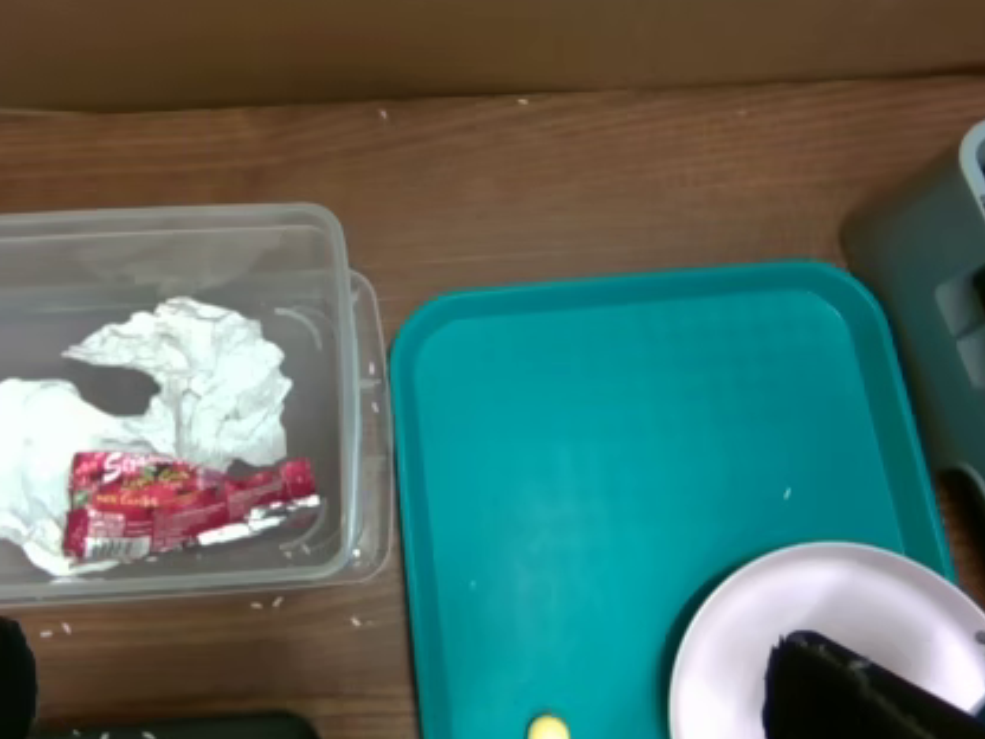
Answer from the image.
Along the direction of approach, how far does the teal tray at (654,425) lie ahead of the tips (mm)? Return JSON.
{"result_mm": 335}
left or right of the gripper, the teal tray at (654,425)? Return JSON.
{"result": "right"}
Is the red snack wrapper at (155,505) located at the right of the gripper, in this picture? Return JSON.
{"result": false}
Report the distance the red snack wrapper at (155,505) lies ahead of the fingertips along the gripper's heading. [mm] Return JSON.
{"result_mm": 274}
